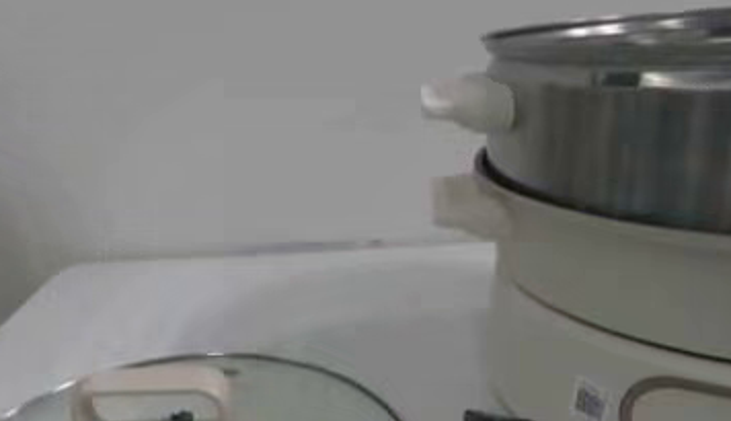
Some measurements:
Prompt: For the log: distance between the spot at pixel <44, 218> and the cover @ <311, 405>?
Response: 43.8 cm

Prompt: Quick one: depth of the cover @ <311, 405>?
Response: 43.1 cm

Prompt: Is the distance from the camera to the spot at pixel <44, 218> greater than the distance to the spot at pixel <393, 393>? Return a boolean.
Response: True

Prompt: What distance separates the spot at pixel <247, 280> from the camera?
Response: 64.6 cm

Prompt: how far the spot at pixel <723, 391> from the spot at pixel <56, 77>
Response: 63.3 cm

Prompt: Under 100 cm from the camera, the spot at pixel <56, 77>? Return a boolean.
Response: True

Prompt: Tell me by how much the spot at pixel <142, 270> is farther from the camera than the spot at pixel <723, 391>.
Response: 38.6 cm

